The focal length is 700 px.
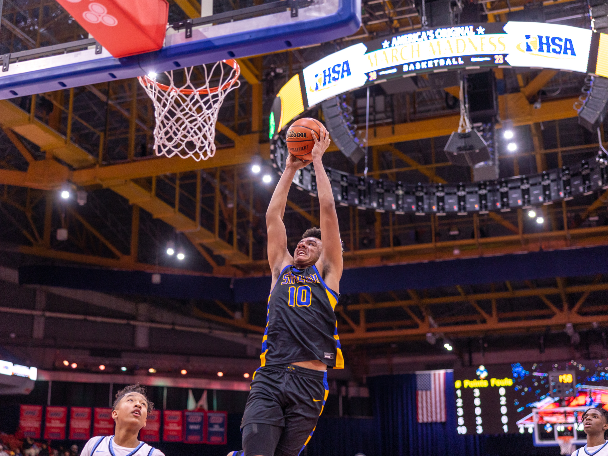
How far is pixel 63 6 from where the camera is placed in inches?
198

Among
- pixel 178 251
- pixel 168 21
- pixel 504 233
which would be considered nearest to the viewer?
pixel 168 21

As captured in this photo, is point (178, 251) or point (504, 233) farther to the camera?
point (504, 233)

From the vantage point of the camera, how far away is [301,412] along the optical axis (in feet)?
12.9

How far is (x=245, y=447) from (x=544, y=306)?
24.4 meters

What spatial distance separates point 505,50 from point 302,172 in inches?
219

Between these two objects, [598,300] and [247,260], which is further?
[598,300]

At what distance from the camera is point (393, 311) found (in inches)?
1096

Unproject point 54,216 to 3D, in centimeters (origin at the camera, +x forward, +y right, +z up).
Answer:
(2313, -831, 38)

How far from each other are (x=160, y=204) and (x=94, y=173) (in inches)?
71.2

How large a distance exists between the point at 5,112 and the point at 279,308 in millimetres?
9851

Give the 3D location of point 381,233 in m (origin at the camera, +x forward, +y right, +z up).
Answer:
(21.98, 2.45, -0.17)

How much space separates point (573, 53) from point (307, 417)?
23.3 feet

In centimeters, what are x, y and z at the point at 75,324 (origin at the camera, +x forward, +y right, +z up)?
(2388, -785, -332)

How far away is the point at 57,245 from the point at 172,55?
783 inches

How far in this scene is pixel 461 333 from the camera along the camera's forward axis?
80.5 ft

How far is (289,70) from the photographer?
14.9 metres

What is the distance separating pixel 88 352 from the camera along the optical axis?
2325 centimetres

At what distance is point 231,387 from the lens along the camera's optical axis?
83.3ft

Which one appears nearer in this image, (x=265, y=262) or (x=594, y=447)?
(x=594, y=447)

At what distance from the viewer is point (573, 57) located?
30.0 feet

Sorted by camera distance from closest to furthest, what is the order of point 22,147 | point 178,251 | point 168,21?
point 168,21
point 22,147
point 178,251

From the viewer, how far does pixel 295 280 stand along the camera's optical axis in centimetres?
430
